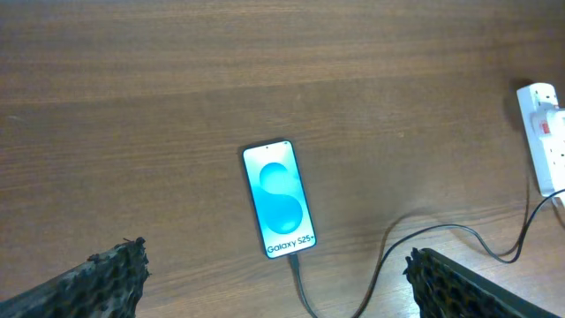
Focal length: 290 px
<question>How far is the phone located at 269,159 from the end of the gripper fingers?</question>
<answer>320 mm.</answer>
